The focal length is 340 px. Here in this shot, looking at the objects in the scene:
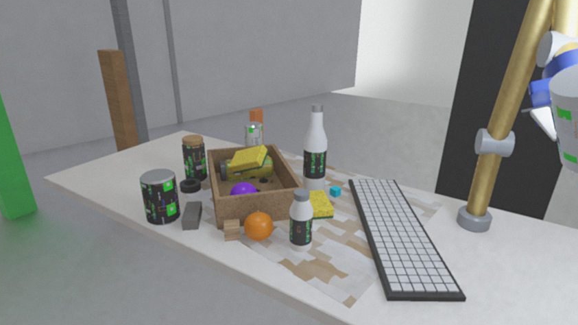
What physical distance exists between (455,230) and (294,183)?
37.5 cm

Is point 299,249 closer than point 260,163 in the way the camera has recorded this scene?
Yes

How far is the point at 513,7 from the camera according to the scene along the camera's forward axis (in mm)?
1561

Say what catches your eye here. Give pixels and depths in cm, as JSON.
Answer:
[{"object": "bottle", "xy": [315, 151], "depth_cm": 86.4}, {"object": "block", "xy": [192, 216], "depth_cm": 75.4}, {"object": "sponge", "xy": [249, 159], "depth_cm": 87.9}]

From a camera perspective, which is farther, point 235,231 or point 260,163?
point 260,163

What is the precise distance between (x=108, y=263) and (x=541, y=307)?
179.0 cm

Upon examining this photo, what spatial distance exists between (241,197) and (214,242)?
0.106 meters

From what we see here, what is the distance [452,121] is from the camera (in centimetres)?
185.8

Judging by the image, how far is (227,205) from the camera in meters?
0.735

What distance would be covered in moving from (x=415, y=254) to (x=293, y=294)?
0.824ft

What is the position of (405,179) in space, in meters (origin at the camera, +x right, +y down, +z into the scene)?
(0.898, 0.137, 2.643)

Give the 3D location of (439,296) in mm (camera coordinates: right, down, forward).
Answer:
(248, 221, 562)

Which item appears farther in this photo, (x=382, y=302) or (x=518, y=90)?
(x=518, y=90)

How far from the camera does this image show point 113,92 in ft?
6.891

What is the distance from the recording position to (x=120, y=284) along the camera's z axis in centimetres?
160.4

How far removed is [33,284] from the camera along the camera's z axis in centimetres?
160.0

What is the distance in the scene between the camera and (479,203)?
737 millimetres

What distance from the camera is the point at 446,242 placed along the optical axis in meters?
0.719
